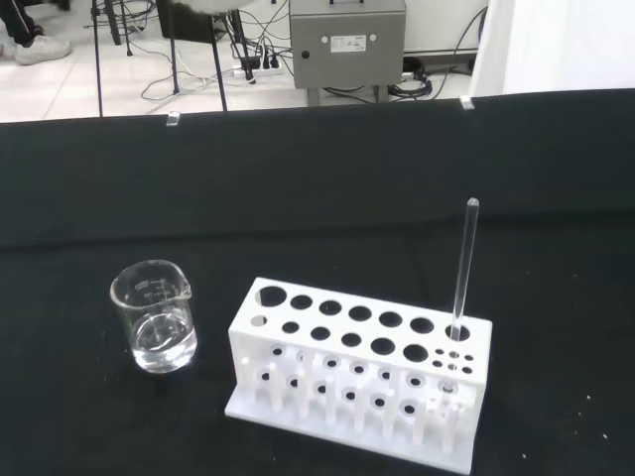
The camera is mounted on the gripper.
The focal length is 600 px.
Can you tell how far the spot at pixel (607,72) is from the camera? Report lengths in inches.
55

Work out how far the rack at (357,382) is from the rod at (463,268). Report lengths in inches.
6

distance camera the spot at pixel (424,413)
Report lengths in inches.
20

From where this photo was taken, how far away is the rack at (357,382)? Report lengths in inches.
22

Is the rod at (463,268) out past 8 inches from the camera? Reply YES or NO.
YES

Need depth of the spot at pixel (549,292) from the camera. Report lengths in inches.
27

